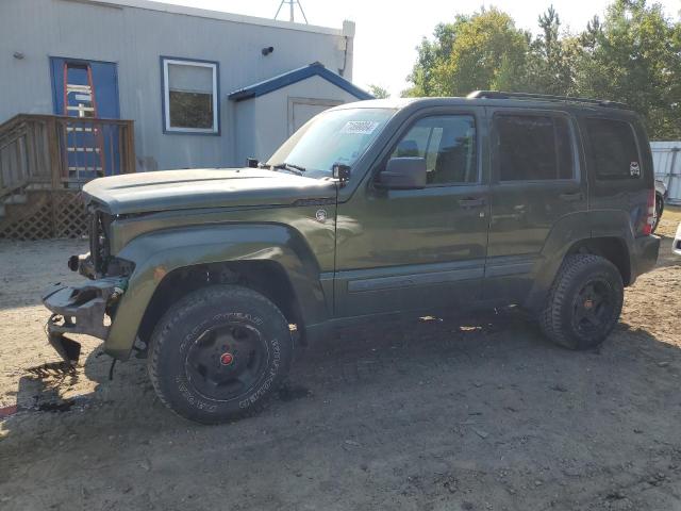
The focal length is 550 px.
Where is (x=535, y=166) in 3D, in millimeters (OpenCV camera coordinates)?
(1569, -714, 4395)

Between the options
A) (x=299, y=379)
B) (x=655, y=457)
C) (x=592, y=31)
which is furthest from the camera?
(x=592, y=31)

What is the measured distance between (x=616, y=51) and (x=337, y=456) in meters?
33.0

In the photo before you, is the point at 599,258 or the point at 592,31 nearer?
the point at 599,258

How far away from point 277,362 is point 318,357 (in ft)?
3.41

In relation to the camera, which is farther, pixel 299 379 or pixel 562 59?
pixel 562 59

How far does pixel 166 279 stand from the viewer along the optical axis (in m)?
3.29

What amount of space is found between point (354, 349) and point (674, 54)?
3091cm

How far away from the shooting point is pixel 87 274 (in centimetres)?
379

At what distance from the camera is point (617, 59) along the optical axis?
97.9 feet

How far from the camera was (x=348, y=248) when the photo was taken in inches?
145

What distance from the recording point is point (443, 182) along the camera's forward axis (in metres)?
4.03

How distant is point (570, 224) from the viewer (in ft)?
14.8

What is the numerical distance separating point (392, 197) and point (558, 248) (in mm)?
1665

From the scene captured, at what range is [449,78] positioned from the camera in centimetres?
4081

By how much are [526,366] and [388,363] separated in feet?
3.66

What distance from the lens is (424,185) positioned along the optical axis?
12.2 ft

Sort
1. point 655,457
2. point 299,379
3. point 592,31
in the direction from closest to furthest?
point 655,457 → point 299,379 → point 592,31

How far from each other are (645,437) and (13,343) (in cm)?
483

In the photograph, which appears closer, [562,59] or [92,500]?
[92,500]

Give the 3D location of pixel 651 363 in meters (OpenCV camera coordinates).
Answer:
(2.58, 0.90, 4.54)

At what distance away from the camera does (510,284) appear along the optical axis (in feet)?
14.4

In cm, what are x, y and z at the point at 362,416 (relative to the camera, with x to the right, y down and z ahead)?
(14, 105, 357)
